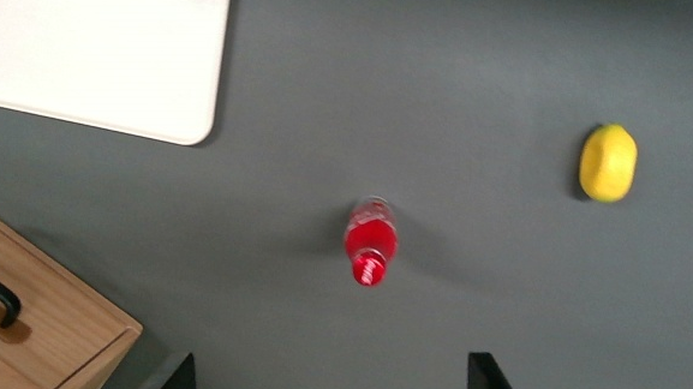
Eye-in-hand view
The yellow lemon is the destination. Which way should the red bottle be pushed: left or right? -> Right.
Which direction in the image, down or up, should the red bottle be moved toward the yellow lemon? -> Up.
